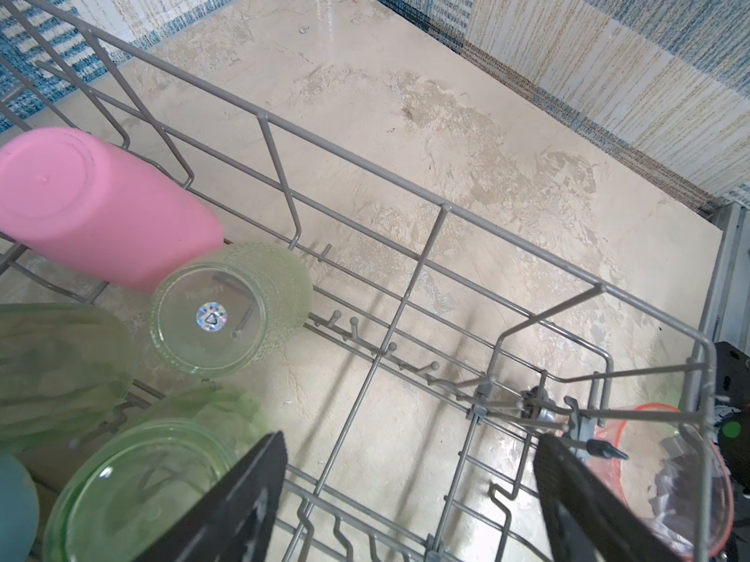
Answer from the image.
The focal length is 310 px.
Would the pink cup seen at (75,197) survive a crop that discards the right half of the image? -> Yes.
Working up from the photo's lower edge, would the pink cup seen at (75,197) be met sooner than the green-tinted cup seen at (56,354)? -> No.
